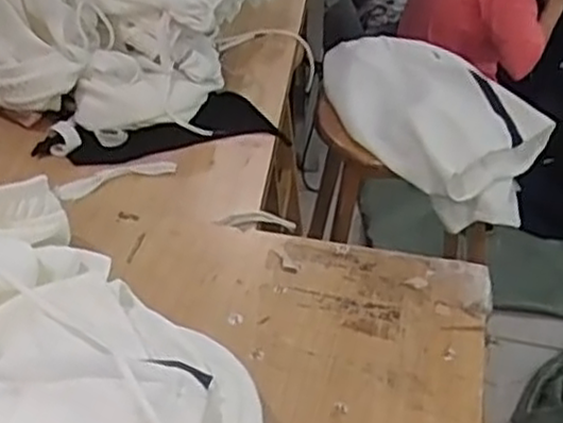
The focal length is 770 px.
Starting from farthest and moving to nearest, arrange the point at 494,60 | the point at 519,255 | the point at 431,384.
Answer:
the point at 494,60 → the point at 519,255 → the point at 431,384

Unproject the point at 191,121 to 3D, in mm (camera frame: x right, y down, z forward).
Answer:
(-105, -105, 901)

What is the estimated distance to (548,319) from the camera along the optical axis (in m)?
1.642

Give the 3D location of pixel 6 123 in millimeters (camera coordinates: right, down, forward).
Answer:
(-330, -105, 924)

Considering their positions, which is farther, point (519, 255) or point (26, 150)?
point (519, 255)

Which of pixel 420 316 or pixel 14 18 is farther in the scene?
pixel 14 18

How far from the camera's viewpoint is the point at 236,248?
2.298 ft

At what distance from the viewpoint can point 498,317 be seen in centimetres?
163.9

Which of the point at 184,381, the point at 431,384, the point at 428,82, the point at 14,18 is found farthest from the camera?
the point at 428,82

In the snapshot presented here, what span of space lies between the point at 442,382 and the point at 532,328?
1.120 m

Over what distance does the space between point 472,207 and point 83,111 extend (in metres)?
0.524

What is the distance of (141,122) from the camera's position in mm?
899

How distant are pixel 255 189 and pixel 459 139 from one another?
35.8 cm

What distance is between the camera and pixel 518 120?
1.093 m

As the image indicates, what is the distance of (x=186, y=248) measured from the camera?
2.264 ft

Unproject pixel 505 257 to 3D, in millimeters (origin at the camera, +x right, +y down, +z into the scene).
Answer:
(496, 101, 1732)

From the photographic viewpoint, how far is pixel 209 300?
650 mm

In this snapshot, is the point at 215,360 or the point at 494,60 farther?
the point at 494,60

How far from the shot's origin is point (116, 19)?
910 mm

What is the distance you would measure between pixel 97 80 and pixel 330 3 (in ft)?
4.153

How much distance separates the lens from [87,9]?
0.880 meters

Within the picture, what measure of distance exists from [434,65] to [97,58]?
0.529m

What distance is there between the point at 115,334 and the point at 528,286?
136.1 centimetres
